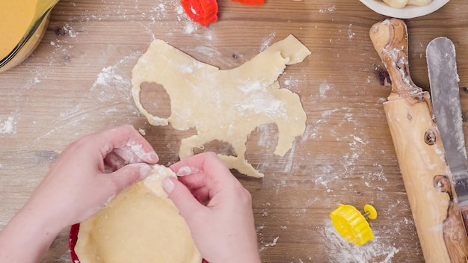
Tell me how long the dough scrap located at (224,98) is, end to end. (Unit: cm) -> 23.3 cm
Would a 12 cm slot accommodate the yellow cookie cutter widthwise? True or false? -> true
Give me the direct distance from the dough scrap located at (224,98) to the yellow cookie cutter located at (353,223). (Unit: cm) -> 23.4 cm
